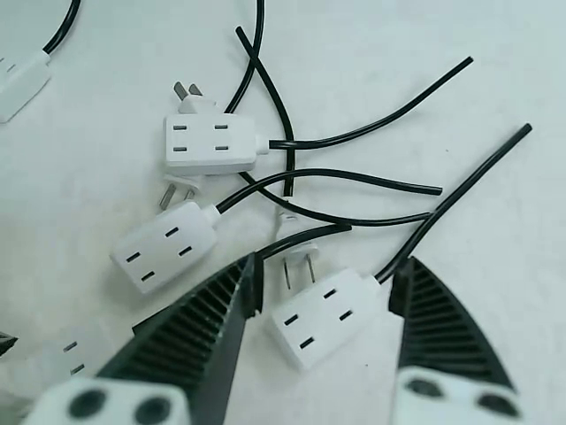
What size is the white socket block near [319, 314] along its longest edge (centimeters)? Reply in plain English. The span of the white socket block near [319, 314] along its longest direction is 5.7cm.
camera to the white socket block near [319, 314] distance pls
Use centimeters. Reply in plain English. Along the camera's viewing axis, the white socket block near [319, 314] is 18.3cm out.
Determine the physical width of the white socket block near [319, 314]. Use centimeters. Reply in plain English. The width across the white socket block near [319, 314] works out to 3.0cm.
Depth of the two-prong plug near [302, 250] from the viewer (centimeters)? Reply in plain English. The estimated depth of the two-prong plug near [302, 250] from the camera is 20.5cm.
